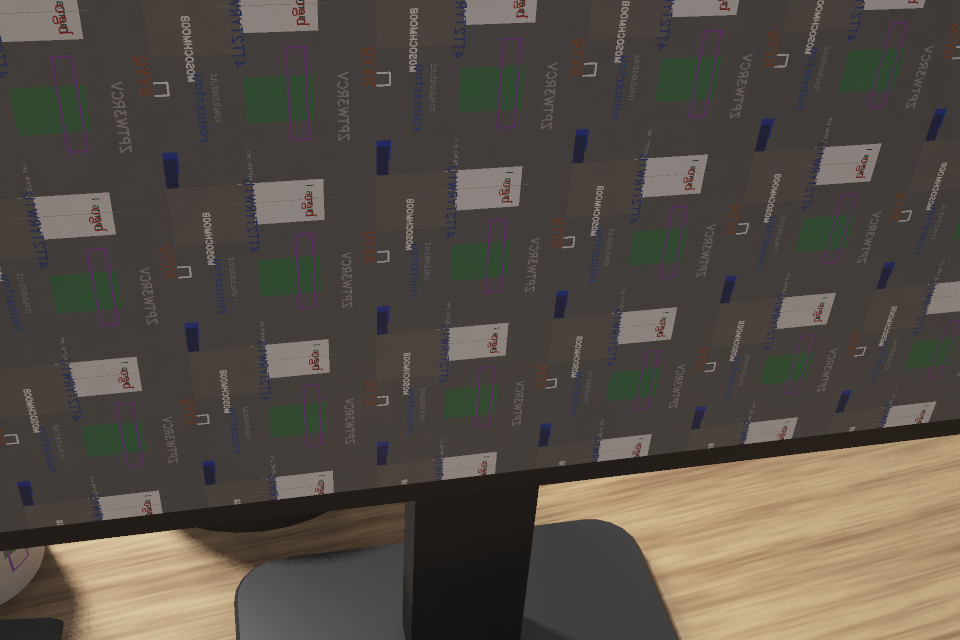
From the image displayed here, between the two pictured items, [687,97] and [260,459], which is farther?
[260,459]

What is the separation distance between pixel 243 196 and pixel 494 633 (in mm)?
284

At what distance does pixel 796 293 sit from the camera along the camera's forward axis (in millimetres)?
450

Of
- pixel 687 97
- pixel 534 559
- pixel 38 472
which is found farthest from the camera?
pixel 534 559

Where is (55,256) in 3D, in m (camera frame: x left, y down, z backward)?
(0.137, -0.020, -0.369)

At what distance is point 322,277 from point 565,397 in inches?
4.61

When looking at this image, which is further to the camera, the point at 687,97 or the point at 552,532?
the point at 552,532

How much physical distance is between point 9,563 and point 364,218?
313 mm

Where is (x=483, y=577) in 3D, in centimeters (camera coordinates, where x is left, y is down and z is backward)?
(-0.2, 12.0, -53.2)

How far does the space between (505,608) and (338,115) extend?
28.4 cm

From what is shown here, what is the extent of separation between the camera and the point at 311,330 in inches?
16.11

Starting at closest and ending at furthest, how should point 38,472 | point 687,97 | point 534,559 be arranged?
point 687,97, point 38,472, point 534,559

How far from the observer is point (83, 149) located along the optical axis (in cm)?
34.8

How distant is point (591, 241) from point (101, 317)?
0.565 ft

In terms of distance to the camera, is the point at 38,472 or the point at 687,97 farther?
the point at 38,472

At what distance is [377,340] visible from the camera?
1.373 ft

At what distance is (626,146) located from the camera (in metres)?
0.39

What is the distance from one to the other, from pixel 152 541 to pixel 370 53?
1.222 ft

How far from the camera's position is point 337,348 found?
41.7 centimetres

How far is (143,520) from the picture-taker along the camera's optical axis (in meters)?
0.45

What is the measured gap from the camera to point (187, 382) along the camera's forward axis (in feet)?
1.35

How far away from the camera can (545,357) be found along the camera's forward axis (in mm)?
442

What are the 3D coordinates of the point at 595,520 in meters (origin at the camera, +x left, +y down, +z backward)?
(-0.065, 0.113, -0.643)
